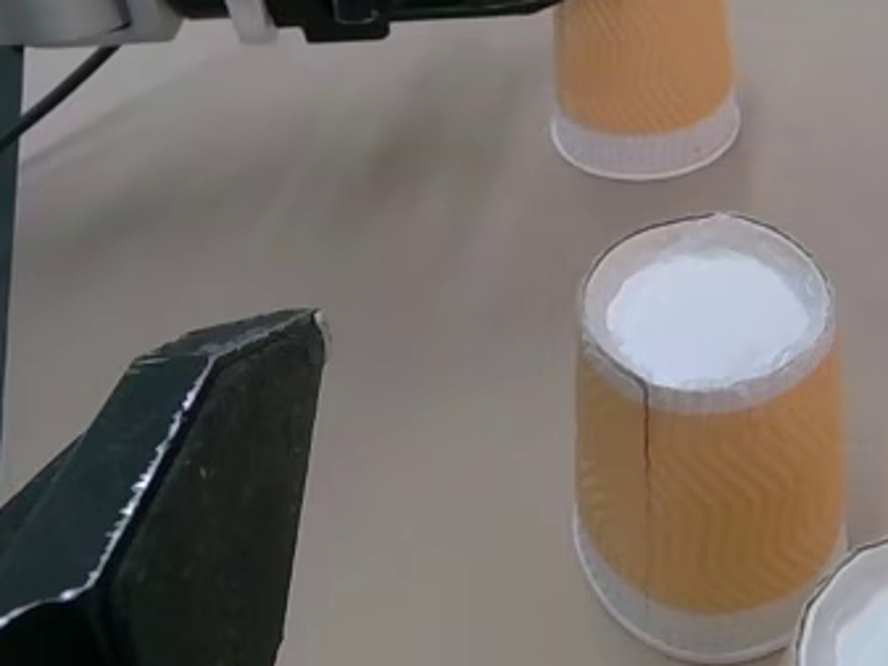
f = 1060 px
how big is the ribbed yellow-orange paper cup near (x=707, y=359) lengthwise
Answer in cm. 10.4
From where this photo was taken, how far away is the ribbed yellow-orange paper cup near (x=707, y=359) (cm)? 20.7
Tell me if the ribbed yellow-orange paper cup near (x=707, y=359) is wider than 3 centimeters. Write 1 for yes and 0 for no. 1
